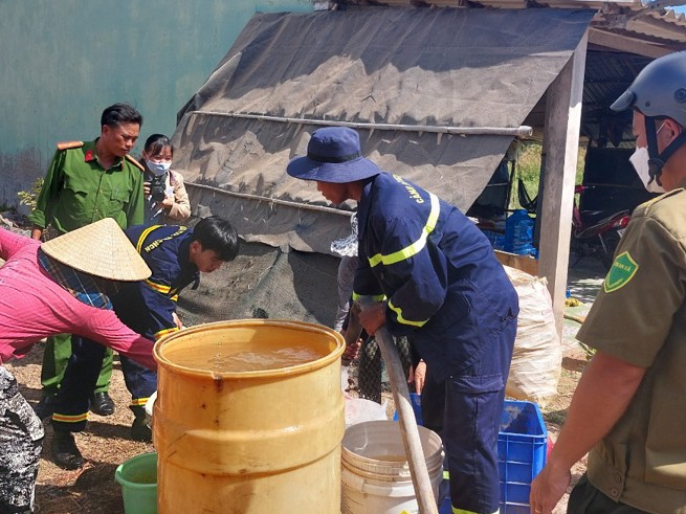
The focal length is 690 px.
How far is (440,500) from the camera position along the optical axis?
320 centimetres

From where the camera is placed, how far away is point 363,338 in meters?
4.12

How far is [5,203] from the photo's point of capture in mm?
12506

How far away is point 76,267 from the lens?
2728 millimetres

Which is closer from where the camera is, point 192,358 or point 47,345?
point 192,358

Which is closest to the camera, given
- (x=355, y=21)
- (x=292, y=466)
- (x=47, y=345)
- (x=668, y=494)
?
(x=668, y=494)

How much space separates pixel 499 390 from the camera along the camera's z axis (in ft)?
9.46

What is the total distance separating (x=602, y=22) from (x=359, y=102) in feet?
6.31

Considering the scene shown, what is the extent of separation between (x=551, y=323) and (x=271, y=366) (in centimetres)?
291

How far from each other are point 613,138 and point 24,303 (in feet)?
37.5

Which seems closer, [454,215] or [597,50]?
[454,215]

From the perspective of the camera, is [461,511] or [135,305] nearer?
[461,511]

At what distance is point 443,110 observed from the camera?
5.14 meters

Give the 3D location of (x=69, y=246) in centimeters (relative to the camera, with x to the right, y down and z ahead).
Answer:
(-113, -4, 281)

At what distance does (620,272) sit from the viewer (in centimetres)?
154

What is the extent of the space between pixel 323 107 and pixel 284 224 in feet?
3.68

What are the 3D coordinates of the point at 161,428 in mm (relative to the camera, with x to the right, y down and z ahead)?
(-580, 549, 2188)

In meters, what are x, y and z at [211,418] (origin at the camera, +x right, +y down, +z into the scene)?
(-0.39, 0.48, 2.05)

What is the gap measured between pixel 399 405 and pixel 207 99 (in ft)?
17.1

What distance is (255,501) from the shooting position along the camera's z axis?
2108 mm

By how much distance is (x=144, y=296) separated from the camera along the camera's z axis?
345 centimetres

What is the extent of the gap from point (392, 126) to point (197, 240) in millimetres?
2453

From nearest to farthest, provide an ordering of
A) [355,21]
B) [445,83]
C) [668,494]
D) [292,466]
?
1. [668,494]
2. [292,466]
3. [445,83]
4. [355,21]
